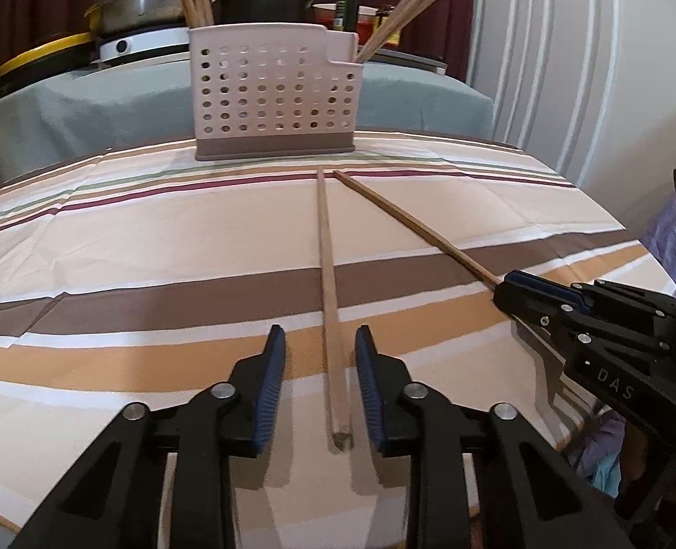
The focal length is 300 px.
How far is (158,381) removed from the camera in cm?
10.7

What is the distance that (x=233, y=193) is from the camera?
0.759 feet

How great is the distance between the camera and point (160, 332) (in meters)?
0.125

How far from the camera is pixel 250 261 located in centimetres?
17.0

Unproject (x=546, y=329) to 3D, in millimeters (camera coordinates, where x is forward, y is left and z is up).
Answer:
(126, -109, -29)

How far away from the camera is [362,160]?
31.4 cm

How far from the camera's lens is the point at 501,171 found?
370mm

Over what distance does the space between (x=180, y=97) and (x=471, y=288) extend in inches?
20.62

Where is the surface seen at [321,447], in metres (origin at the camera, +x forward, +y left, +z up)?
(0.099, 0.005, -0.065)

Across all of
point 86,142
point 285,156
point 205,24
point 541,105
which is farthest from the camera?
point 541,105

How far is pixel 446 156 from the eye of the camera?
0.371 metres

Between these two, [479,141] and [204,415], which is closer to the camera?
[204,415]

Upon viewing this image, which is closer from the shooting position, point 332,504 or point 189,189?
point 332,504

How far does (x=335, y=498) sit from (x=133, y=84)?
625 mm

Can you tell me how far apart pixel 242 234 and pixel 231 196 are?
0.192 feet

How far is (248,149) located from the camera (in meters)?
0.291

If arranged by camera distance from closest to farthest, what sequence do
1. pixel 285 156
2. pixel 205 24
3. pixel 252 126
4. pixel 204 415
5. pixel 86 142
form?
pixel 204 415, pixel 205 24, pixel 252 126, pixel 285 156, pixel 86 142

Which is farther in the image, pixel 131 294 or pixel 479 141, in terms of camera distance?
pixel 479 141

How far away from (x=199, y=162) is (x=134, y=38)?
44.4cm

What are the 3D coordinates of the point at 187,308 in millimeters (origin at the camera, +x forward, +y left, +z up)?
(138, 76, -18)

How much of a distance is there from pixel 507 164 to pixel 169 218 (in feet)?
1.547

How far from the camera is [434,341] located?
0.465 ft

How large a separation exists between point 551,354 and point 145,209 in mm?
306
